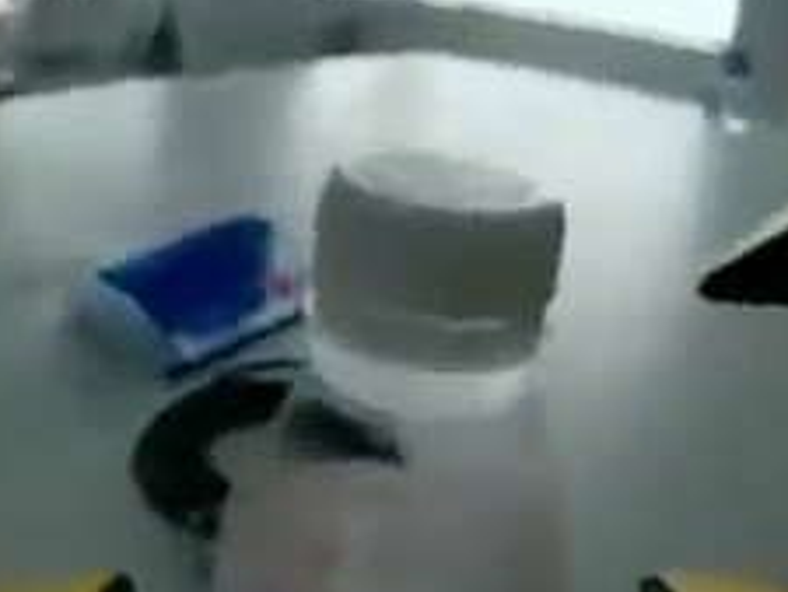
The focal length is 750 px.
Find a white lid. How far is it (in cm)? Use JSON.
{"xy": [439, 250], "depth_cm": 8.2}
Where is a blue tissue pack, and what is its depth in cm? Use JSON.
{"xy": [215, 288], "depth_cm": 42.2}
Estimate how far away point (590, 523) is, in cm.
28.4
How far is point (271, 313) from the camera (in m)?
0.42
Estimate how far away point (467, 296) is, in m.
0.08
